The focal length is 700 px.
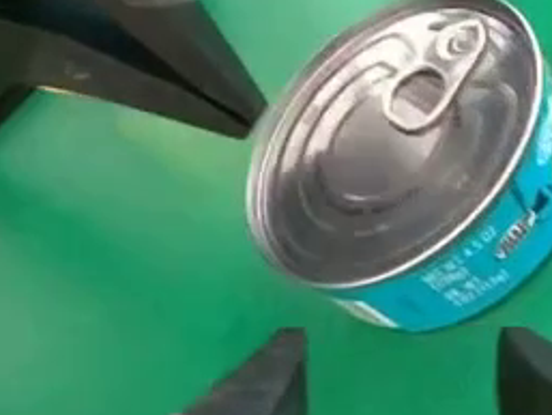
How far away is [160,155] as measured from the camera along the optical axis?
30.9 cm

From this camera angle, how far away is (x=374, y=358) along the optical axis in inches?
7.17

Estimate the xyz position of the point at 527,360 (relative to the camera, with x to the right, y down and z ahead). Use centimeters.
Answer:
(3.3, 2.0, 8.7)

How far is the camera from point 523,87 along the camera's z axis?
5.86 inches

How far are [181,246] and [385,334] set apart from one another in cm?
10.5

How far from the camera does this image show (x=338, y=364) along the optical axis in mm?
189

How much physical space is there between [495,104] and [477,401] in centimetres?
6.8

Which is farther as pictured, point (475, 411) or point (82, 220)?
point (82, 220)

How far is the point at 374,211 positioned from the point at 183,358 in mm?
102

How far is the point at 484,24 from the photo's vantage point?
16.4cm

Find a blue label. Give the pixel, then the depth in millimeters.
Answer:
[492, 263], 151 millimeters

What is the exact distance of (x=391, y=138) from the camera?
0.169 metres

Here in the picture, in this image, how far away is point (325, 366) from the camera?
19.2cm

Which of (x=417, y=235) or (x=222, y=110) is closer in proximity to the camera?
(x=417, y=235)

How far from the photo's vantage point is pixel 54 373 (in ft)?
0.917

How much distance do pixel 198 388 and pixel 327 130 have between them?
0.306 feet

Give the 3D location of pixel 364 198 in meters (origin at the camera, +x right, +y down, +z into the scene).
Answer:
(0.021, -0.002, 0.165)

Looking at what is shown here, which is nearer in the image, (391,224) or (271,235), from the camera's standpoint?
(391,224)
